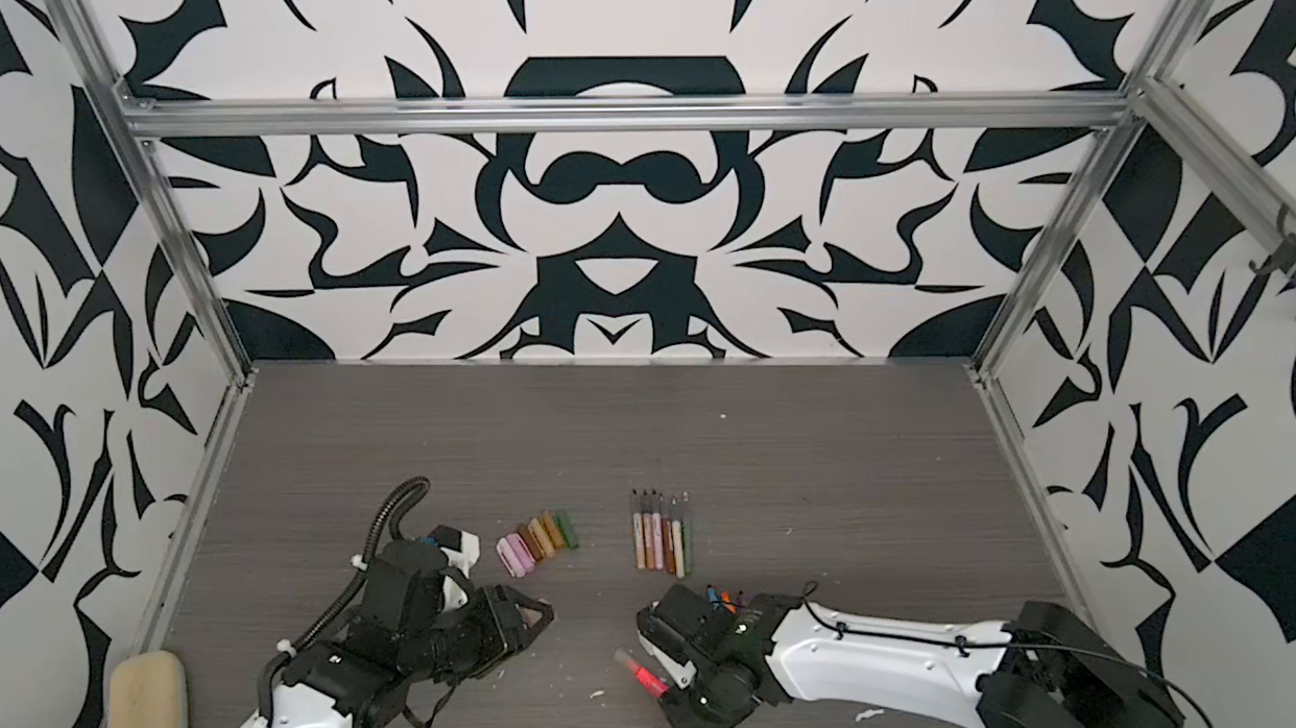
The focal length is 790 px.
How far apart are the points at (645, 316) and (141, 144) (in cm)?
70.5
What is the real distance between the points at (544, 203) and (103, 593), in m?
0.73
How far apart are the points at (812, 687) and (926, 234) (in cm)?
75.4
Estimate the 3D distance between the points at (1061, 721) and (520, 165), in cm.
85.3
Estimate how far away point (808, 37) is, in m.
0.90
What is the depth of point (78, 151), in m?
0.89
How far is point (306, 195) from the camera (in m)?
1.05
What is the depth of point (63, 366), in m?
0.86
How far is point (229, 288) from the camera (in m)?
1.16
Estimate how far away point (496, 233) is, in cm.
110.6
